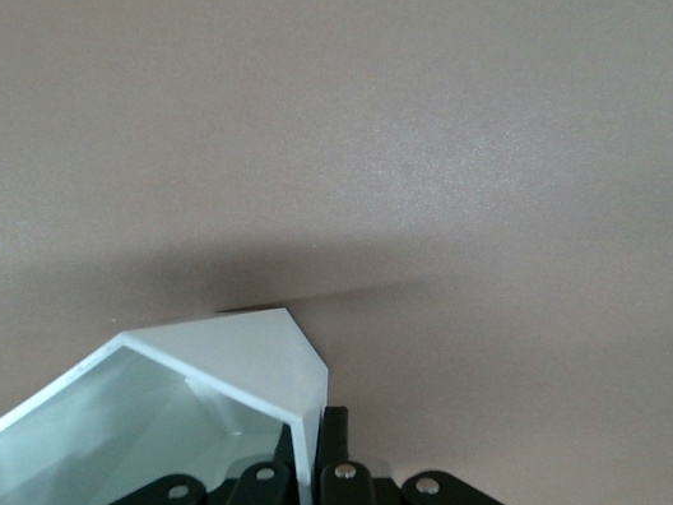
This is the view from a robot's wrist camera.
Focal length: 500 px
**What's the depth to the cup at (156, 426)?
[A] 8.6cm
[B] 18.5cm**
[B]

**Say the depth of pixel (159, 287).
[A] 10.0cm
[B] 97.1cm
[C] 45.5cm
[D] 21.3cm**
[D]

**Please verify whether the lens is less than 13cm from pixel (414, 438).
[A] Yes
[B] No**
[B]

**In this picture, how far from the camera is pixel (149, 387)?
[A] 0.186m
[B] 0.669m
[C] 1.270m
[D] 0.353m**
[A]

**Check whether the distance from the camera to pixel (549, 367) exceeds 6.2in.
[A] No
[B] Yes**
[B]

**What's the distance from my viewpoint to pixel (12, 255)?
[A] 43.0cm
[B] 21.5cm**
[B]

